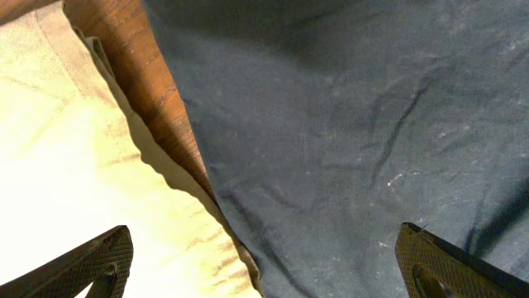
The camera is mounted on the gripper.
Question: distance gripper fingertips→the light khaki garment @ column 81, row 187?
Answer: 7.4 inches

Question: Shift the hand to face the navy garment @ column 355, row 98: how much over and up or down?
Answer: 2.3 inches right; 1.2 inches up

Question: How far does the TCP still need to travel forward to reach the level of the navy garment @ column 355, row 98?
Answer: 3.8 inches

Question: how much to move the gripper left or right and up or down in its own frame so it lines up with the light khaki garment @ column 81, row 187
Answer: 5.8 inches left; 1.9 inches down

